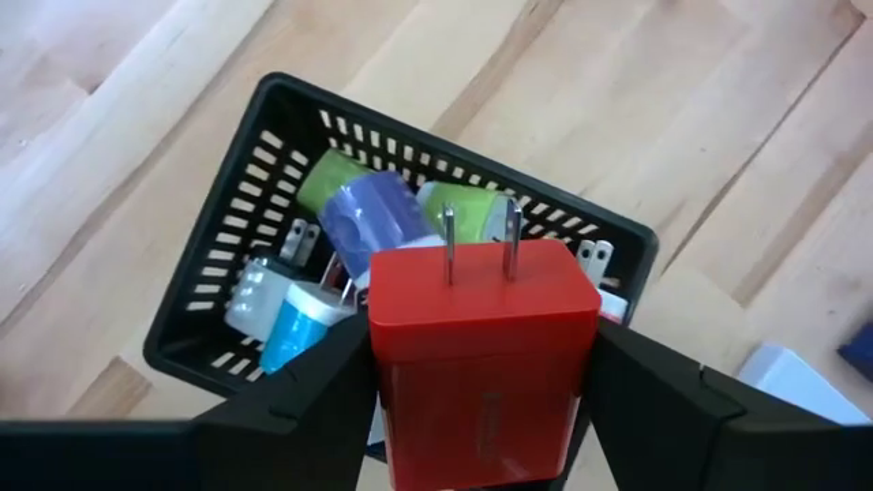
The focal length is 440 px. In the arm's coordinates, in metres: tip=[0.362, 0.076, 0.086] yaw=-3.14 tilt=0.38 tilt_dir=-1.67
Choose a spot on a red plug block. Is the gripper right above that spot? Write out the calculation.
Red plug block: at (483, 333)
Going straight down, the gripper lands at: (481, 327)
Error right in the image ≈ -0.003 m
Error up in the image ≈ 0.003 m
Image right, in the arm's axes = (cos(yaw), sin(yaw)) = (cos(-3.14), sin(-3.14)) = (-1.000, -0.002)
Image up, in the arm's axes = (-sin(yaw), cos(yaw)) = (0.002, -1.000)
Move = error right · image right + error up · image up = -0.003 · (-1.000, -0.002) + 0.003 · (0.002, -1.000) = (0.003, -0.003) m
Target = tip + move = (0.362, 0.076) + (0.003, -0.003) = (0.365, 0.073) m
Length of the move = √(0.003² + (-0.003)²) = 0.004 m
Lined up (within 0.02 m)? 0.004 < 0.02, so yes
